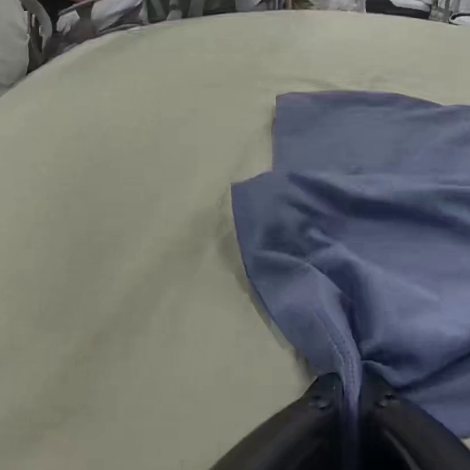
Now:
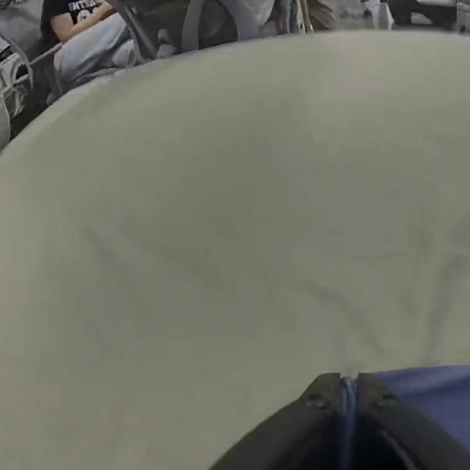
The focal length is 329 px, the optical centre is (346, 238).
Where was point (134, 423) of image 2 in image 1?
[199, 123]
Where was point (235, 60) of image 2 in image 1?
[240, 21]
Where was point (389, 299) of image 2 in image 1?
[347, 89]
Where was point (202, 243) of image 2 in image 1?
[240, 76]
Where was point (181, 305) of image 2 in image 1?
[230, 91]
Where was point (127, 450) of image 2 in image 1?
[192, 131]
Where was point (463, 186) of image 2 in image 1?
[394, 67]
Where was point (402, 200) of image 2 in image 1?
[357, 68]
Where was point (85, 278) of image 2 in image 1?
[155, 93]
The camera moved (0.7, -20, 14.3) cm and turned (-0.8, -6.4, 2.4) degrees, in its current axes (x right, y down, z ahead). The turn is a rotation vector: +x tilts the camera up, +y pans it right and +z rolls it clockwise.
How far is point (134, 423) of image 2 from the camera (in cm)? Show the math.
Match in image 1: (199, 123)
Lens distortion: too large to triangulate
Depth ≈ 13.3 cm
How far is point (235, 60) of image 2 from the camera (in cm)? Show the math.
Match in image 1: (240, 21)
Lens distortion: too large to triangulate
Depth ≈ 57.6 cm
